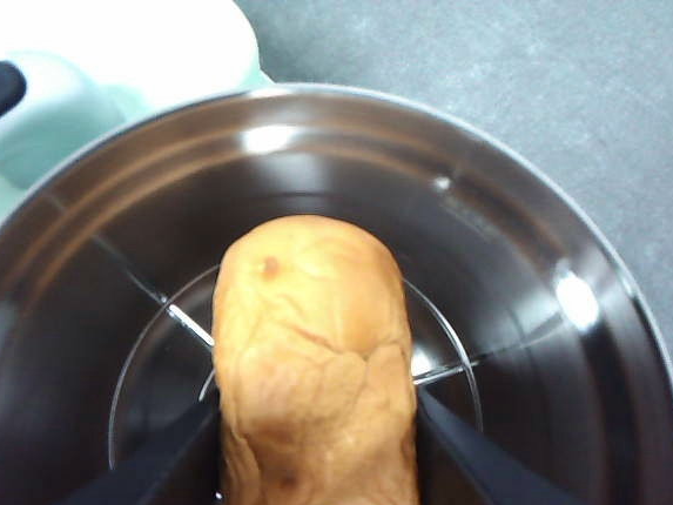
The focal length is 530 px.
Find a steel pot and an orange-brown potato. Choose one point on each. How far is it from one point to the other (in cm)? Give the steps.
Steel pot: pixel (542, 352), depth: about 13.0 cm
Orange-brown potato: pixel (317, 377), depth: about 11.0 cm
Difference across the image: about 5.5 cm
Depth difference = 13.0 - 11.0 = 2.0 cm
Distance = sqrt(difference across the image^2 + depth difference^2) = sqrt(5.5^2 + 2.0^2) = 5.9 cm
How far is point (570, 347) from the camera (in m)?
0.123
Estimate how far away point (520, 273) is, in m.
0.127
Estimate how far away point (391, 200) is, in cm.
13.3
